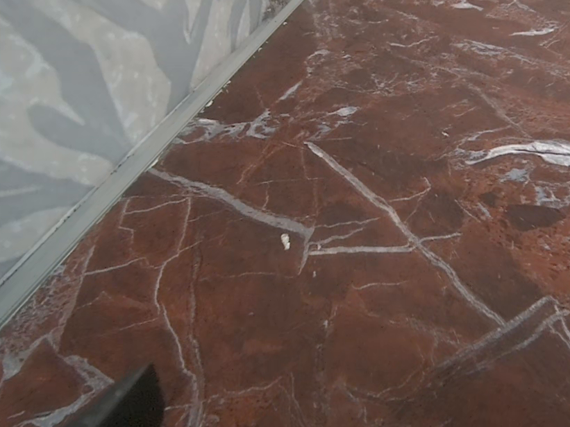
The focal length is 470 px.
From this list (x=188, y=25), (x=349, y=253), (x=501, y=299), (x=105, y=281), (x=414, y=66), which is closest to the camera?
(x=501, y=299)

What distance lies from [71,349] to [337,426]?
0.389 ft

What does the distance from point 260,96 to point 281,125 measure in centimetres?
3.3

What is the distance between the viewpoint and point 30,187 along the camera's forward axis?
0.325m

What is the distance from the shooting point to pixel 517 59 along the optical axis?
279 mm

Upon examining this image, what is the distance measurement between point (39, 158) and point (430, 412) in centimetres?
26.6

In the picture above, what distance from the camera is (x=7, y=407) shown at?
22.4 centimetres

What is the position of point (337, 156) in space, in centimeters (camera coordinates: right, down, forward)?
(3.1, -3.1, 26.4)

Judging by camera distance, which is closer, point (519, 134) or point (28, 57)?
point (519, 134)

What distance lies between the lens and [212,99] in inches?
12.37

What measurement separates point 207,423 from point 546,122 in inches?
8.59

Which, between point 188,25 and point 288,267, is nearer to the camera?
point 288,267

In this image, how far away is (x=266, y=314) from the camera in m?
0.219

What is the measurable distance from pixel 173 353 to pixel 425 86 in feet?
0.640

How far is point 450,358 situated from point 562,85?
179mm

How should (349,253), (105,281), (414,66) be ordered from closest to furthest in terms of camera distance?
(349,253) → (105,281) → (414,66)

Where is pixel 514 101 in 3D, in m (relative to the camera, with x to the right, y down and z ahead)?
(0.139, -0.063, 0.258)

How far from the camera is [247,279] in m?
0.232

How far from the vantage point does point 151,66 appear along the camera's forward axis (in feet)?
1.202

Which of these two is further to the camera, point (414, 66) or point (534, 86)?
point (414, 66)

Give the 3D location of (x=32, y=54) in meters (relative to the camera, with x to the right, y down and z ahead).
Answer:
(-0.142, -0.089, 0.297)

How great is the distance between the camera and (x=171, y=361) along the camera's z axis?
218 millimetres

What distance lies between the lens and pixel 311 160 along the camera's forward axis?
266mm
